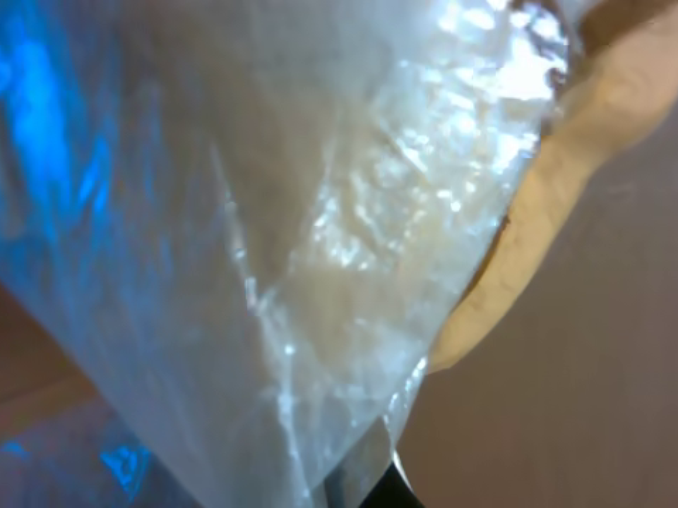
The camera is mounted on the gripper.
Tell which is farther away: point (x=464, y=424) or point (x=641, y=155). point (x=464, y=424)
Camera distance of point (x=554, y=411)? 30.8 centimetres
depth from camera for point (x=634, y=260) 25.5 centimetres
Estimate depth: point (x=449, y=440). 31.3 centimetres
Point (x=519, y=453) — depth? 32.7 centimetres
